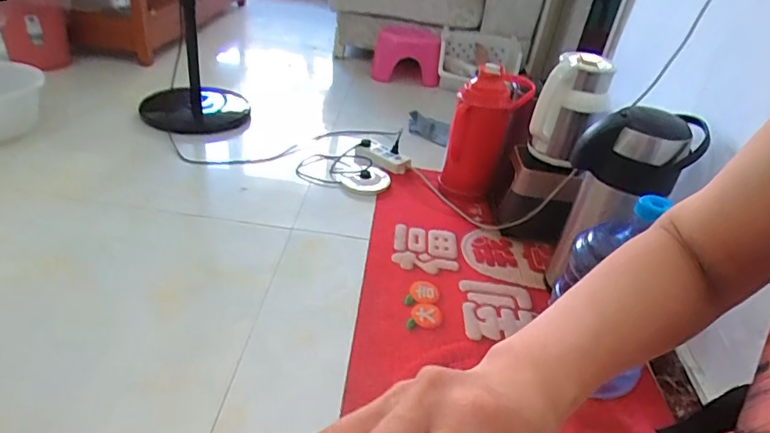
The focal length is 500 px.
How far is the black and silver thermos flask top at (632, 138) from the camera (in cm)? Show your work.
Edge pixels: (572, 151), (707, 151)
Real span ≈ 26.1 cm
Apparent span = 707 - 572 = 135 px
Depth = focal length * real span / apparent span = 500 * 26.1 / 135 = 96.7 cm
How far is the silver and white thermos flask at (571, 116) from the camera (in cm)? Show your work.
Edge pixels: (598, 55), (544, 162)
Real span ≈ 27.3 cm
Apparent span = sqrt((598 - 544)^2 + (162 - 55)^2) = 120 px
Depth = focal length * real span / apparent span = 500 * 27.3 / 120 = 113.8 cm
